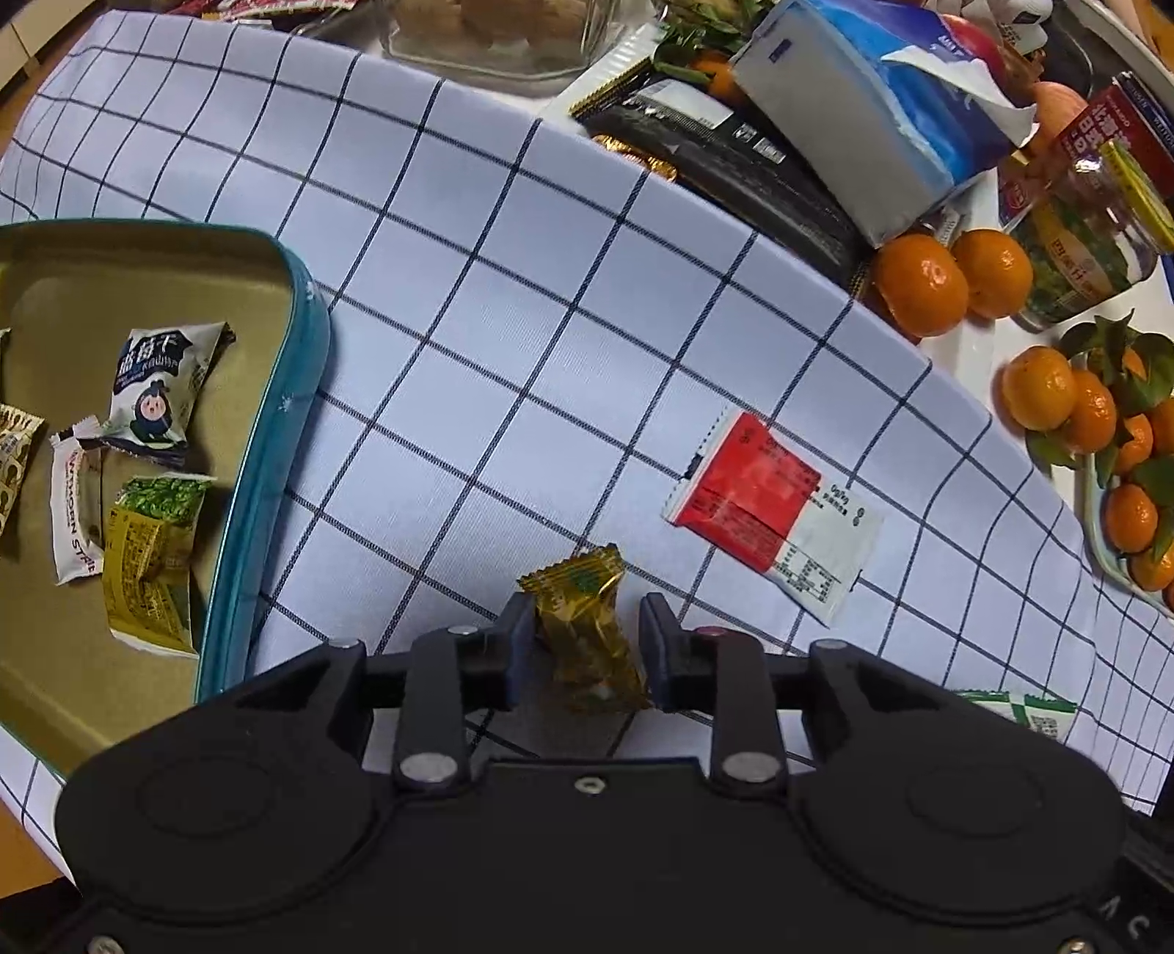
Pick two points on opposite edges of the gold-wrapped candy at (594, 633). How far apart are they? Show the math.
Physical span ≈ 4.7 cm
Edge pixels: (565, 559), (624, 709)
Apparent span = √((624 − 565)² + (709 − 559)²) = 161 px
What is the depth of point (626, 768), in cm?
6.2
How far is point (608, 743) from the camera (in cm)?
16.4
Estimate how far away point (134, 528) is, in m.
0.13
